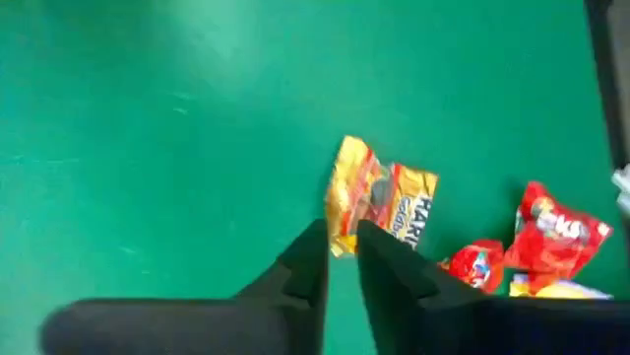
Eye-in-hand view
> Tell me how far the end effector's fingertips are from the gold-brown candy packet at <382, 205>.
91 mm
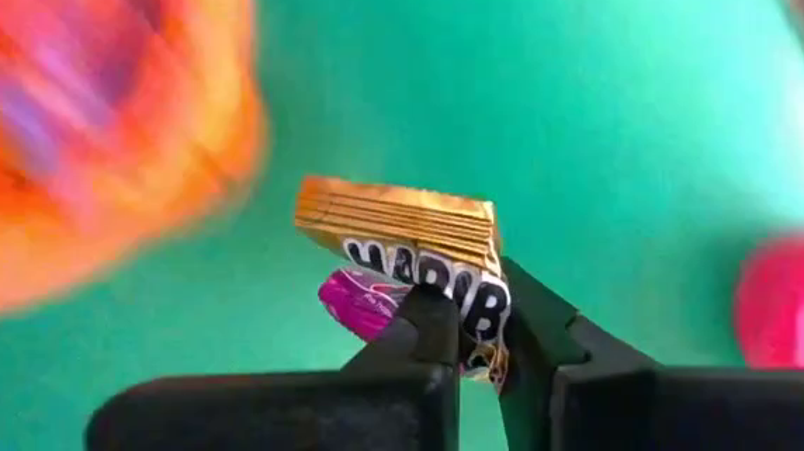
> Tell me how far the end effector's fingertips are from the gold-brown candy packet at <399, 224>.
28 mm
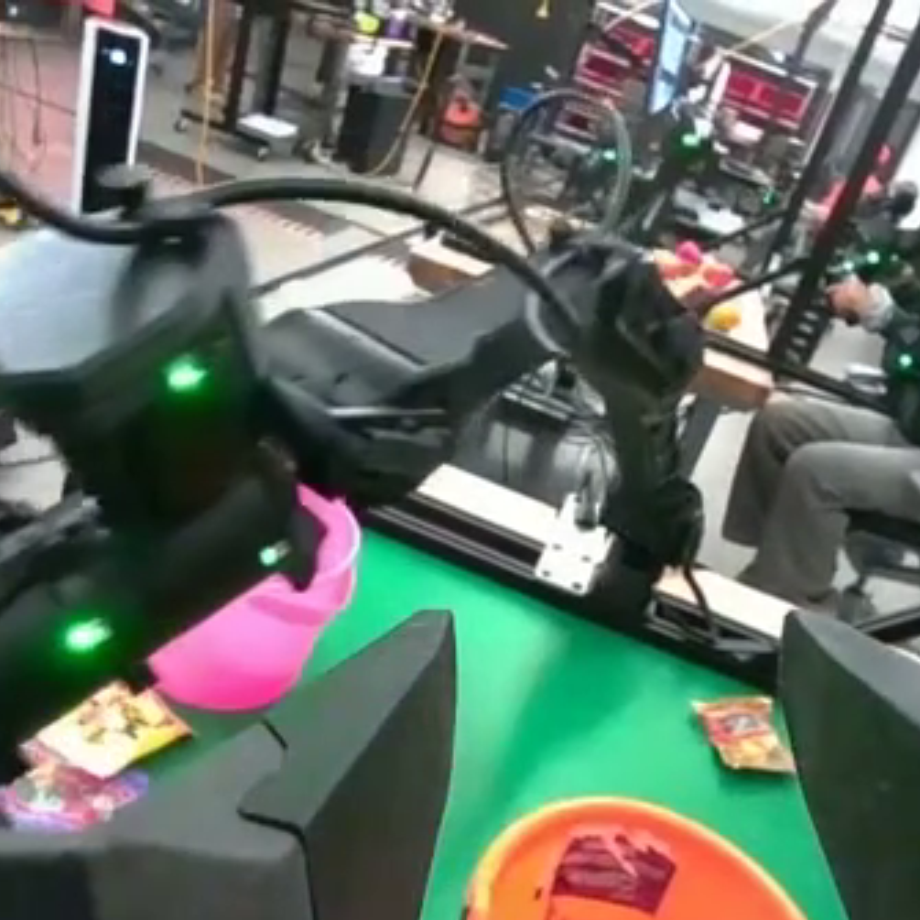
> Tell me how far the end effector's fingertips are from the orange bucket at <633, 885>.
385 mm
